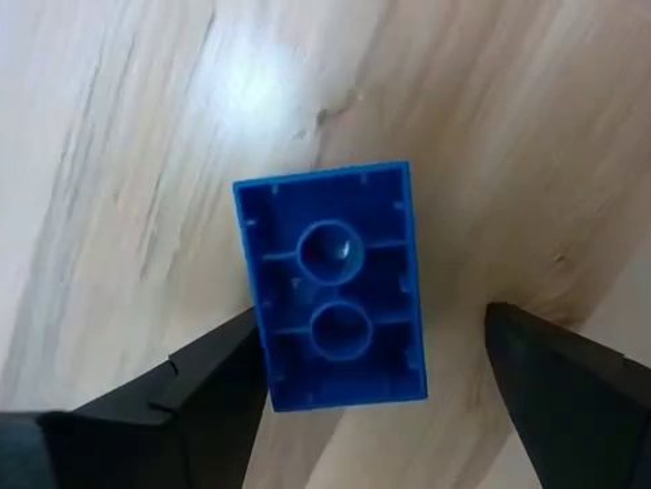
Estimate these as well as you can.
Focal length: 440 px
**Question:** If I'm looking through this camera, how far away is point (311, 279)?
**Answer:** Roughly 8.1 cm from the viewpoint.

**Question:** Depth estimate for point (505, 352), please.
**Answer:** I'd estimate 9.4 cm.

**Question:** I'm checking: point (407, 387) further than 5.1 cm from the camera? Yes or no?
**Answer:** Yes

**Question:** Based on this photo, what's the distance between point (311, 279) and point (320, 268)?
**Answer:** About 0.3 cm.

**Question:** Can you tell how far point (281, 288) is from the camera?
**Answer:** 8.8 cm.

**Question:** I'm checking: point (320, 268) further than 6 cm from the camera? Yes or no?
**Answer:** Yes

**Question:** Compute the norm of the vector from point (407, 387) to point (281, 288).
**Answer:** Roughly 3.2 cm in a straight line.

